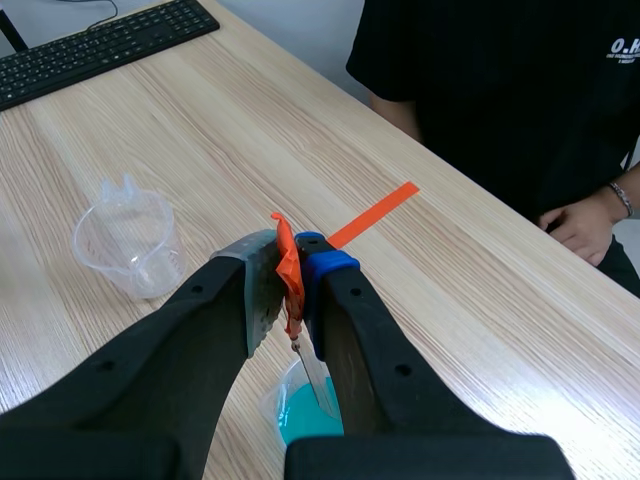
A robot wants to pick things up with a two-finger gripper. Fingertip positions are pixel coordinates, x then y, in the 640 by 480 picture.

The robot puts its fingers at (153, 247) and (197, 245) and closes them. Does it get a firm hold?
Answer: Yes

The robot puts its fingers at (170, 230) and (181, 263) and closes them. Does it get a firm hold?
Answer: No

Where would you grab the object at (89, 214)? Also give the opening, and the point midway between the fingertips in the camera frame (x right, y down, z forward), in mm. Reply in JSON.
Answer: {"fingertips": [[63, 264], [124, 249]], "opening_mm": 59, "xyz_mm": [-232, 19, 389]}

